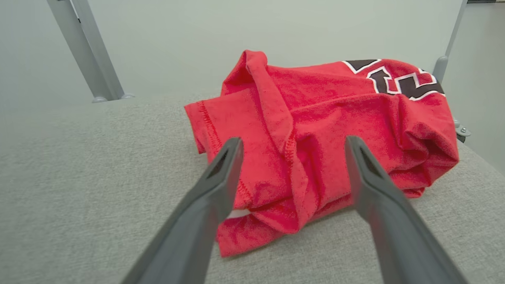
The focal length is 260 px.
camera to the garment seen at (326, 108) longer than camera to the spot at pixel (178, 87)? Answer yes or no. No
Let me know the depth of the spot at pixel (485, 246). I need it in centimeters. Depth: 16.4 centimeters.
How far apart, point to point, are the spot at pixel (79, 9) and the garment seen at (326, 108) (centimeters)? Straight line: 61.3 centimeters.
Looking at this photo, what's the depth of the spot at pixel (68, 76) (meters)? Its depth is about 0.645 meters.
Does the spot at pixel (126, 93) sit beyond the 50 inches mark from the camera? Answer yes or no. No
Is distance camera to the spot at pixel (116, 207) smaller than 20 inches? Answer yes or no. Yes
